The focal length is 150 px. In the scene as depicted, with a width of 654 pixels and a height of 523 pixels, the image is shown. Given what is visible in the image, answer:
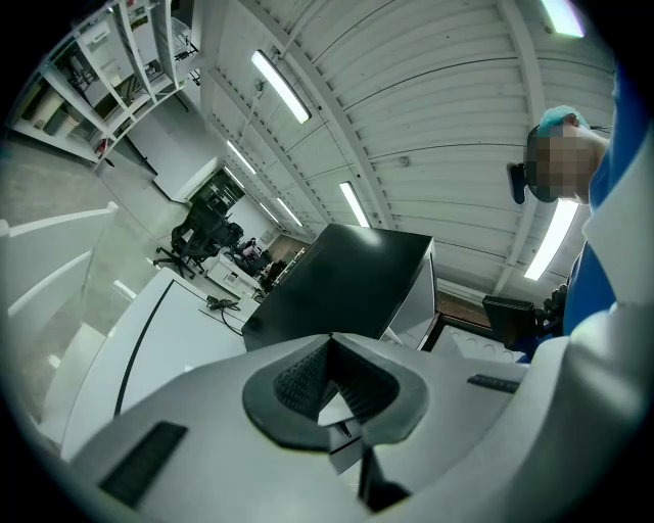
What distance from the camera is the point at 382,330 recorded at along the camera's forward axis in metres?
0.23

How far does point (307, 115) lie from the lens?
1.49 meters

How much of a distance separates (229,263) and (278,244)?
2221mm

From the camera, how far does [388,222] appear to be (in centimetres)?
259.3

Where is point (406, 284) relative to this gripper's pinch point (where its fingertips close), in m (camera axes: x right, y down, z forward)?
(0.127, -0.010, 0.141)

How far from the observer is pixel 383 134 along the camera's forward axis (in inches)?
59.29

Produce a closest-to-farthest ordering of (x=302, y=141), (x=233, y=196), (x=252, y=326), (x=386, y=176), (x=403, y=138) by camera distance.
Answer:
(x=252, y=326)
(x=403, y=138)
(x=386, y=176)
(x=302, y=141)
(x=233, y=196)

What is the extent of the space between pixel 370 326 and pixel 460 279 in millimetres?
3396

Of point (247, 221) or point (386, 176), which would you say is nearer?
point (386, 176)

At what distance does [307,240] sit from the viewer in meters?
4.69

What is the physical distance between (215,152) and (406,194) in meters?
5.22

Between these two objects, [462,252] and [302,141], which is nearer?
[462,252]

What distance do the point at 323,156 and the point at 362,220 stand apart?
1.33 metres

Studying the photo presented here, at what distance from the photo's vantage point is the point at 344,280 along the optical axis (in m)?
0.33

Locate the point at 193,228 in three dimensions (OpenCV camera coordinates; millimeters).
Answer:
(-1605, -374, 1483)

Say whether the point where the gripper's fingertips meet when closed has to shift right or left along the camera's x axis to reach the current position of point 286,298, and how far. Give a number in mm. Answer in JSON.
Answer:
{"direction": "left", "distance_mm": 120}

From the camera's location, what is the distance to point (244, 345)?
0.40m

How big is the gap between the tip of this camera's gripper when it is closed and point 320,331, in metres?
0.19

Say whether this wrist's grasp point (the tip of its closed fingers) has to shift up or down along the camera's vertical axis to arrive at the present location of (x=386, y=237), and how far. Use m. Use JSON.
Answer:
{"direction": "up", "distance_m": 0.104}

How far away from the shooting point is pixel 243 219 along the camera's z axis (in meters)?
4.35

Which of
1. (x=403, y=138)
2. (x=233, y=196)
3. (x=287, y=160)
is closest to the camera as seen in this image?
(x=403, y=138)

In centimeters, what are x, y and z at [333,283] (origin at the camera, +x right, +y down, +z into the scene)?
(1.1, 5.4, 34.4)

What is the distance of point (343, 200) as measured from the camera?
10.428 ft

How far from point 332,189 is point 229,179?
367.9cm

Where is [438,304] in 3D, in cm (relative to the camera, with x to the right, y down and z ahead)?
(210.1, 86.5, 252.7)

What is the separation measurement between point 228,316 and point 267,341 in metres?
0.24

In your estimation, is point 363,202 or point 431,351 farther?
point 363,202
